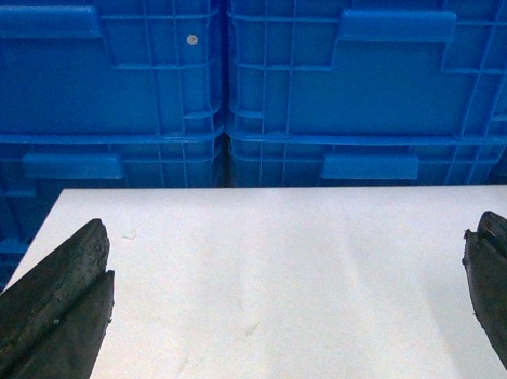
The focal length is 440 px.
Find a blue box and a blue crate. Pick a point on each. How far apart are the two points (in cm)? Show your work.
Blue box: at (262, 160), depth ~ 48.1 cm
Blue crate: at (358, 56), depth ~ 42.0 cm
Difference in the image plane ~ 13.8 cm
Depth difference = 48.1 - 42.0 = 6.1 cm
Straight-line distance = sqrt(difference in the image plane**2 + depth difference**2) = sqrt(13.8**2 + 6.1**2) = 15.1 cm
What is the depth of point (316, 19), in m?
0.398
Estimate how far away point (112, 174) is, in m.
0.464
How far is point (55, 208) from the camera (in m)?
0.443
